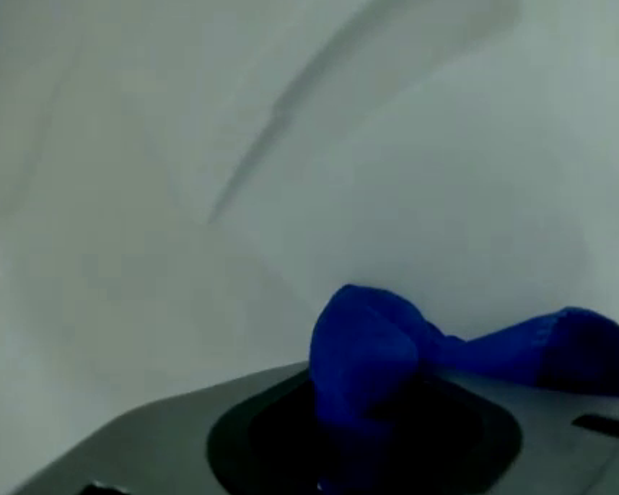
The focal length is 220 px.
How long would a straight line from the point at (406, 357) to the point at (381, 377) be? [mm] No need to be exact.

12

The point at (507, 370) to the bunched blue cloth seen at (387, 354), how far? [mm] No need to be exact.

56

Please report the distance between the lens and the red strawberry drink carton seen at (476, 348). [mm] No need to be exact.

Not in the image.

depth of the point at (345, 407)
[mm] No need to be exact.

69

